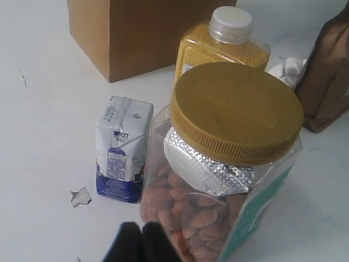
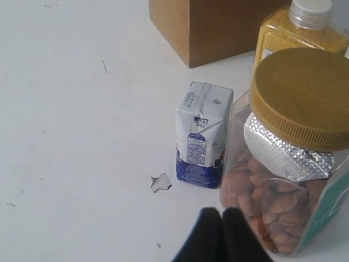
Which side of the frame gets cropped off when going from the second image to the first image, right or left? Left.
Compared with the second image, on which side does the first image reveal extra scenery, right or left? Right.
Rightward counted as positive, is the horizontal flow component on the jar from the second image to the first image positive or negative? Negative.
